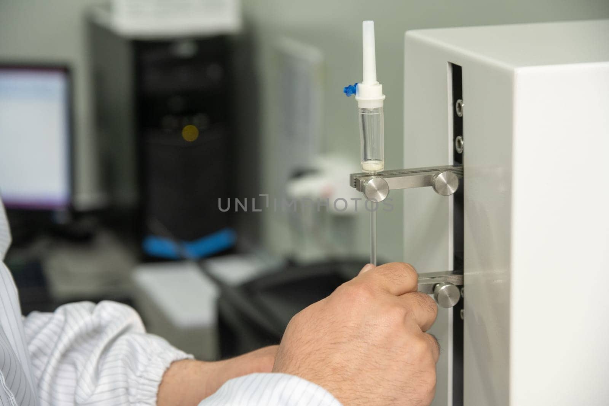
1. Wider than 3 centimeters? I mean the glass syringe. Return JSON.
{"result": false}
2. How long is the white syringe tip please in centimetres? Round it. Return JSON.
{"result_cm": 4}
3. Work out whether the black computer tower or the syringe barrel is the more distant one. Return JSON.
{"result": "black computer tower"}
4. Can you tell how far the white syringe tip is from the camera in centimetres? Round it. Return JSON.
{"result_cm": 64}
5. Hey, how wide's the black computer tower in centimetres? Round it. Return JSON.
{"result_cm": 21}
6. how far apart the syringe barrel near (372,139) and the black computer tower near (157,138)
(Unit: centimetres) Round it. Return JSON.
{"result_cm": 91}
